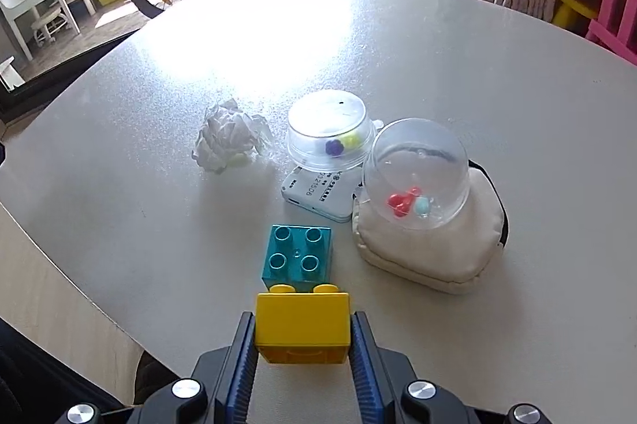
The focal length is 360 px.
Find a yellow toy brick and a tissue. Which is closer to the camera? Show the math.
Yellow toy brick: pixel (299, 326), depth ~ 11.4 cm
Tissue: pixel (228, 134), depth ~ 21.2 cm
Compare the depths: 11.4 < 21.2
Closer: yellow toy brick
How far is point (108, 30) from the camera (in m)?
1.579
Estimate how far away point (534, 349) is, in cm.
14.9
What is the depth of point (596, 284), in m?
0.159
